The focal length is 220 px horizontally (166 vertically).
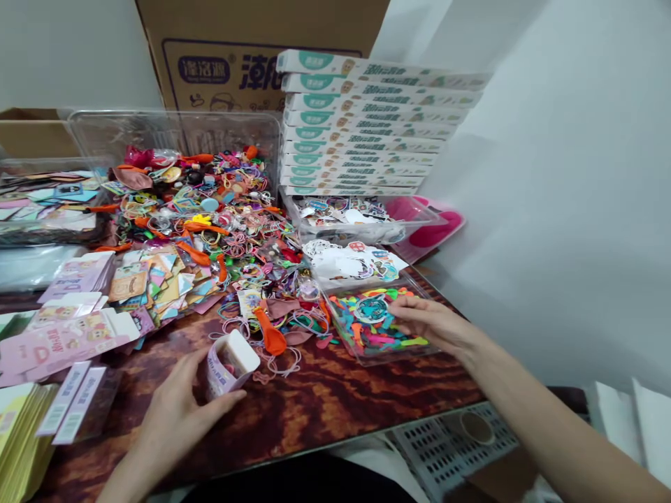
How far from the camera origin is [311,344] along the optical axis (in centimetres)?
40.9

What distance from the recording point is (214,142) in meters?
0.558

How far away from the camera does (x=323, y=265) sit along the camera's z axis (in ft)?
1.586

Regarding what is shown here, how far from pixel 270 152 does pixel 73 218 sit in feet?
1.715

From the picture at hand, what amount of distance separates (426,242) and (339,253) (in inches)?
21.01

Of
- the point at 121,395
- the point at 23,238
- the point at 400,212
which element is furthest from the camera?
the point at 400,212

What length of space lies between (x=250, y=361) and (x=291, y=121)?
21.62 inches

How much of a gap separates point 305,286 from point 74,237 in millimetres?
585

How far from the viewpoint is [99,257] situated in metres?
0.329

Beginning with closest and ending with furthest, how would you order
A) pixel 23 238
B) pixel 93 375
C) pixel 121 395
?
pixel 93 375 < pixel 121 395 < pixel 23 238

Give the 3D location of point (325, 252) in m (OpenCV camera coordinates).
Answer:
(-0.026, 0.004, 0.519)

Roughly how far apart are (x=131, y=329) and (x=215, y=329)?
14.1 cm

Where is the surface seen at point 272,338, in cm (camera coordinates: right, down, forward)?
(-10.6, 20.0, 36.8)

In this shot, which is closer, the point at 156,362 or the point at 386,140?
the point at 156,362

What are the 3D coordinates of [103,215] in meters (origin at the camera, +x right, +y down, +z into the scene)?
(-0.614, -0.132, 0.432)

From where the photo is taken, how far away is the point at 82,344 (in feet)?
0.742

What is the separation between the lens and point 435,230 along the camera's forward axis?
0.916 meters

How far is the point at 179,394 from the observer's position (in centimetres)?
20.2

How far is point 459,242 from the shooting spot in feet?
3.291

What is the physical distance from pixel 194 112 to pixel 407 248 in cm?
95.6

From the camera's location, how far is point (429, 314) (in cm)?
37.7

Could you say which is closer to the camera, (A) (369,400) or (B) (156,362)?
(B) (156,362)

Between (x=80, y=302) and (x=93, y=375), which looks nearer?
(x=93, y=375)
